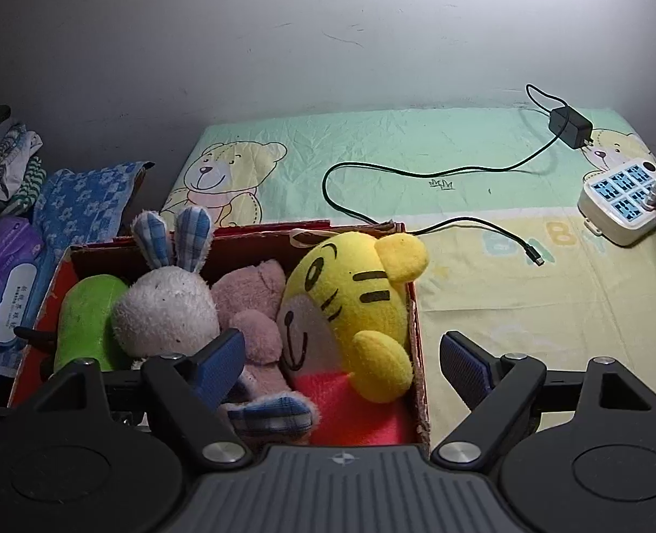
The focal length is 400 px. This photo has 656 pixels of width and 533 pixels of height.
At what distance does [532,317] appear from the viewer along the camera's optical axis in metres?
0.363

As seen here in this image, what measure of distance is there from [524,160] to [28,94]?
0.915m

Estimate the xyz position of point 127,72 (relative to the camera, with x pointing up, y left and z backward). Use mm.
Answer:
(332, 356, -586)

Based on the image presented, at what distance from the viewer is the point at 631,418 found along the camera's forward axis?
5.5 cm

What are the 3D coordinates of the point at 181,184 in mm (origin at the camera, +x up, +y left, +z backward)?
(119, 219, -566)

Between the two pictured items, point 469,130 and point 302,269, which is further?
point 469,130

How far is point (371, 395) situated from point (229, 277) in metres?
0.139

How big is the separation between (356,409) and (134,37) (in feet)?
2.137

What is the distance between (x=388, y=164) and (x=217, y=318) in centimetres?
35.6

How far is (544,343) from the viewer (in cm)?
34.2

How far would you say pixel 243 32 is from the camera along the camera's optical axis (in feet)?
1.771

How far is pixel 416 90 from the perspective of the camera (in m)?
0.606

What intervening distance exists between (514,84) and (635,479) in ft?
2.245

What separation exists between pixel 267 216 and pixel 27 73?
61.4cm

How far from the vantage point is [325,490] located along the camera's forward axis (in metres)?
0.051

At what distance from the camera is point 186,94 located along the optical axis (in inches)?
24.63

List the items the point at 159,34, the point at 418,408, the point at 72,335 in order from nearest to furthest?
the point at 418,408, the point at 72,335, the point at 159,34

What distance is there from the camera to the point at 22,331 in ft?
0.804

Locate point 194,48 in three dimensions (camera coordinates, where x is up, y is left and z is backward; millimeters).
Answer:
(346, 220, -560)

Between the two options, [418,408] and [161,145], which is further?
[161,145]

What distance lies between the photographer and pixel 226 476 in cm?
5.3

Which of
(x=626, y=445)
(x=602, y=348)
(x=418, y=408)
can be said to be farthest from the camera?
(x=602, y=348)

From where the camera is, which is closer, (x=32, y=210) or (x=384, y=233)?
(x=384, y=233)
